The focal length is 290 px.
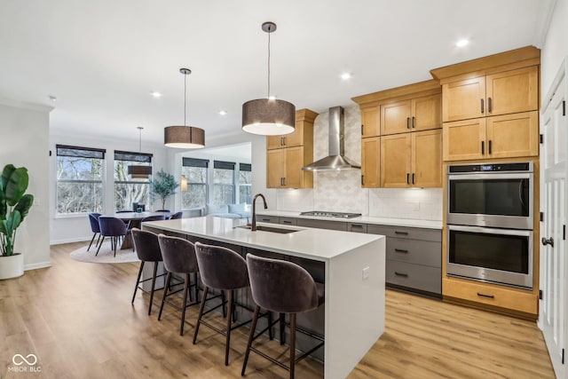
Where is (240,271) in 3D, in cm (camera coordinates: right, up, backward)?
(-33, -62, -218)

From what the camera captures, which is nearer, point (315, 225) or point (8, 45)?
point (8, 45)

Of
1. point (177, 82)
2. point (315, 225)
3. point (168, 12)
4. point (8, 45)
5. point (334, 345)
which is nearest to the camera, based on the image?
point (334, 345)

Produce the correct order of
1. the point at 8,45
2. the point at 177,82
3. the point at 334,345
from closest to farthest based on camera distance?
1. the point at 334,345
2. the point at 8,45
3. the point at 177,82

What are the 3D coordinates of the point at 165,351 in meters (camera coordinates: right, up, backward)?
(-0.97, -1.32, -2.35)

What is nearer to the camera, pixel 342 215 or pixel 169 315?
pixel 169 315

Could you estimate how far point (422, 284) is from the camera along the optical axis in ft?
11.5

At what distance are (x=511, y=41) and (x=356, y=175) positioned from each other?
101 inches

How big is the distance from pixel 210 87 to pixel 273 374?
3426 mm

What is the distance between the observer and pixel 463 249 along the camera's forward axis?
10.6 ft

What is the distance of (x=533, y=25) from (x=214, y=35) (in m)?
2.76

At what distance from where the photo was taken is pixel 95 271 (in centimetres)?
463

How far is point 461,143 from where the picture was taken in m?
3.27

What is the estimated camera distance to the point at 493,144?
3.08 meters

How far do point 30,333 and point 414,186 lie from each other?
4475mm

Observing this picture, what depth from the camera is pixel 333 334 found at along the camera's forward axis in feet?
6.15

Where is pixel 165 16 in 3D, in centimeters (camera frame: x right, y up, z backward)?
(-96, 140, -231)

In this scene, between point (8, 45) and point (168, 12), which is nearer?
point (168, 12)

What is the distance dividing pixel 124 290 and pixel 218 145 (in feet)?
14.5

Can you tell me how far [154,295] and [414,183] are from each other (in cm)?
367

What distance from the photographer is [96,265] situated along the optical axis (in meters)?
4.95

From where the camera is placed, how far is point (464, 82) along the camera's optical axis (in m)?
3.24

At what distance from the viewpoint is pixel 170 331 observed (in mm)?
2668
